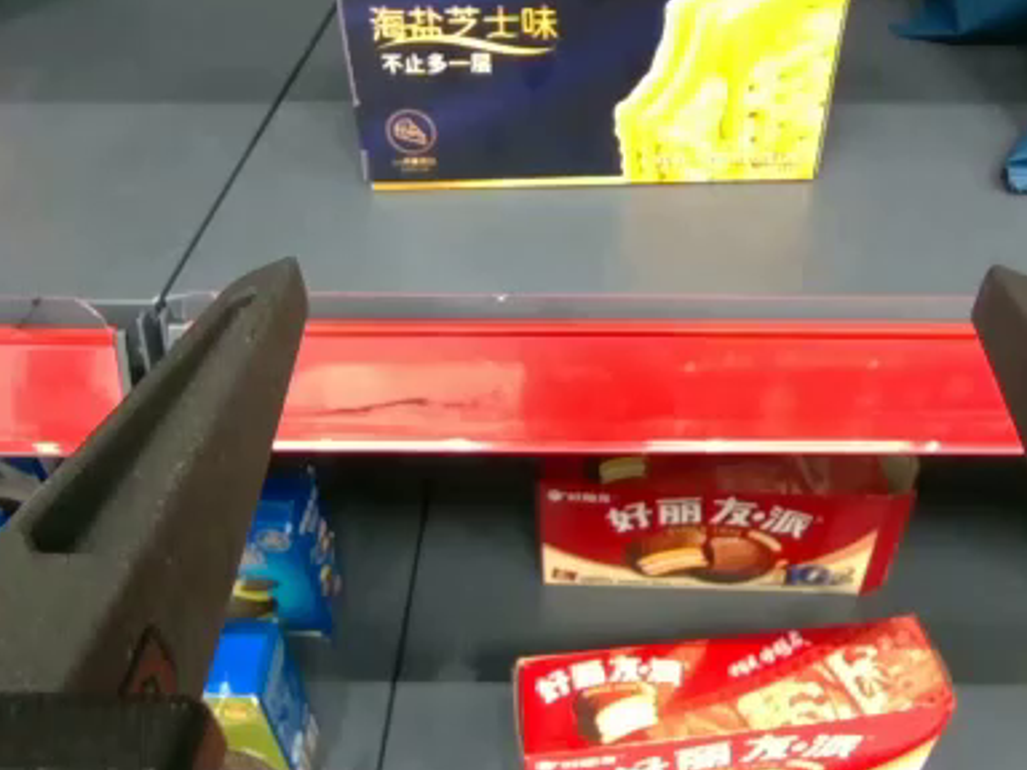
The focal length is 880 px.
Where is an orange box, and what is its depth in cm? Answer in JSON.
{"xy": [806, 704], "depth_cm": 48.9}
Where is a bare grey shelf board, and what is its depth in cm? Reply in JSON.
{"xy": [870, 241], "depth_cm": 30.4}
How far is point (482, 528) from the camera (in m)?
0.703
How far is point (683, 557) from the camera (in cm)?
65.0
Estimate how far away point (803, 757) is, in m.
0.488
